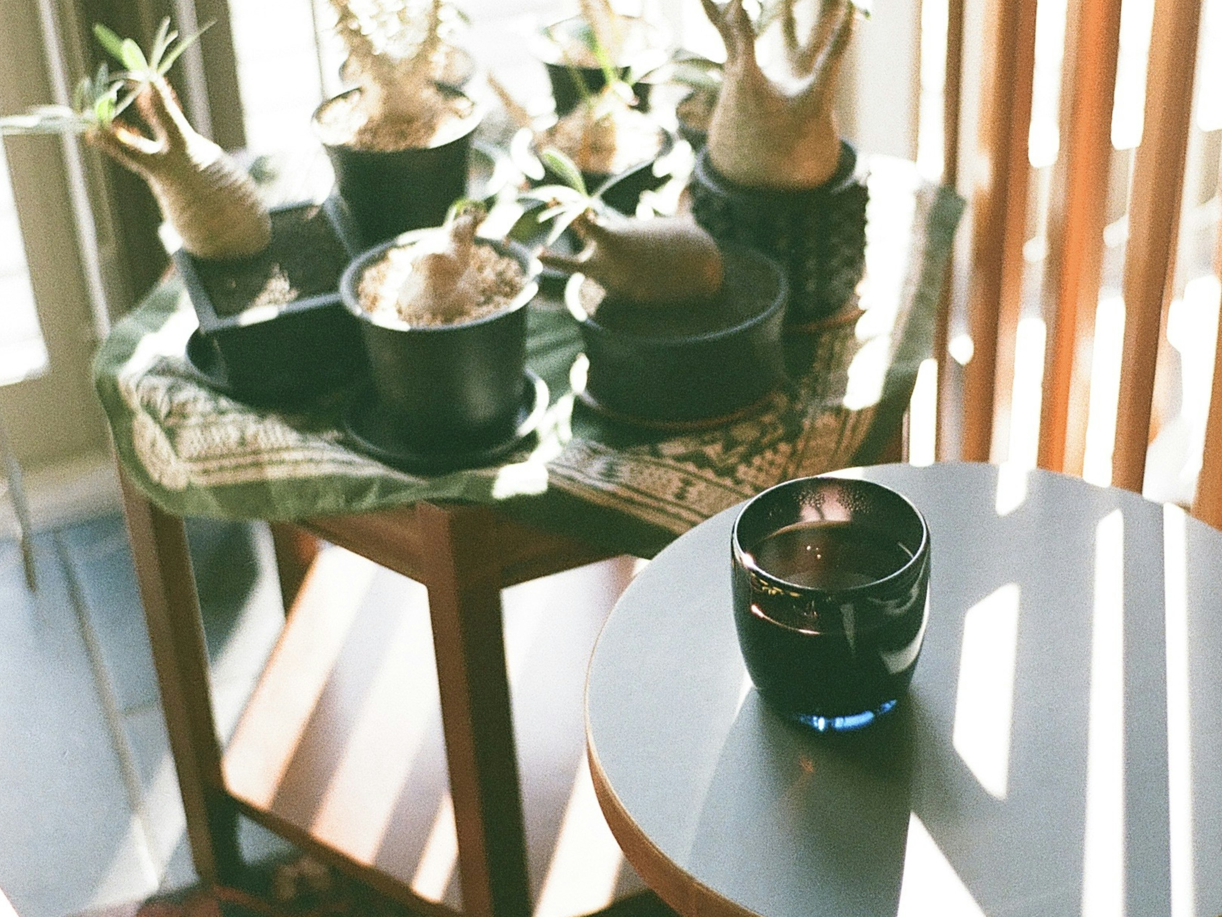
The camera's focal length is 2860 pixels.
Input: The plant saucer near [445, 455] — how long is it?
Output: 0.12 metres
Input: Tell me the actual length of the black plastic pot near [686, 345].
Output: 0.12 metres
Input: Quick one: is the dark brown pot near [445, 366] under 0.06 metres wide? Yes or no?
Output: No
Input: Depth of the black plastic pot near [686, 345] from the viewer?
Output: 1.70 metres
